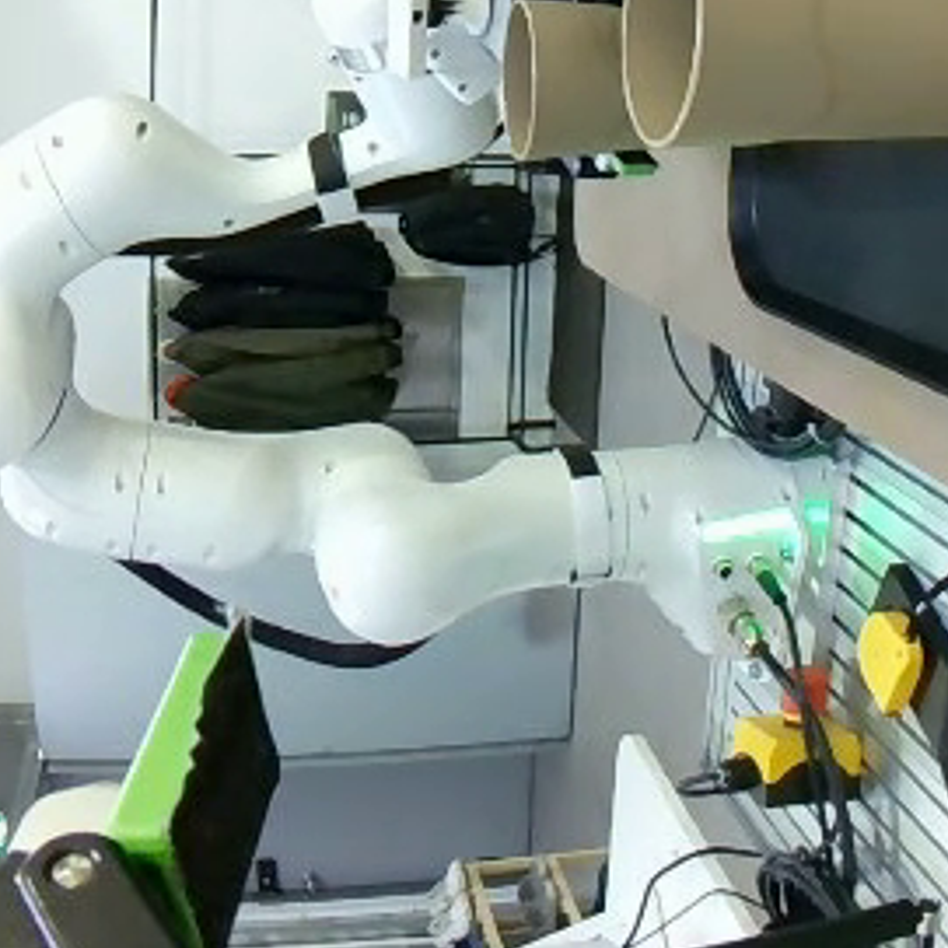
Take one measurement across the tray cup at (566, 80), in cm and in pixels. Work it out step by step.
True span ~ 7.8 cm
Endpoints: (559, 4), (573, 150)
Span in the image = sqrt((573 - 559)**2 + (150 - 4)**2) = 147 px
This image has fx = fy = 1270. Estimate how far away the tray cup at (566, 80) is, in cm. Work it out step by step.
Depth = focal length * true span / span in the image = 1270 * 7.8 / 147 = 67.4 cm
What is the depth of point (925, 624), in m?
0.816
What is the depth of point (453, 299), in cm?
439.7
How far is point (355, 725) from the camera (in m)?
4.421
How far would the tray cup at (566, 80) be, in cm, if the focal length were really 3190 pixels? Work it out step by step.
Depth = focal length * true span / span in the image = 3190 * 7.8 / 147 = 169.3 cm
